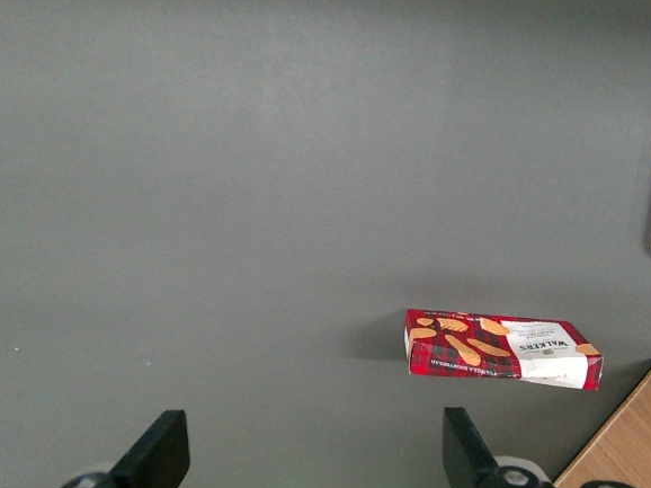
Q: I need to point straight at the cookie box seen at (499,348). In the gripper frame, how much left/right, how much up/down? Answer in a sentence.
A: It's 195mm to the right and 93mm down in the gripper's frame.
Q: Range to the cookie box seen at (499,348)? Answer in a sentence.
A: I'd estimate 508mm.
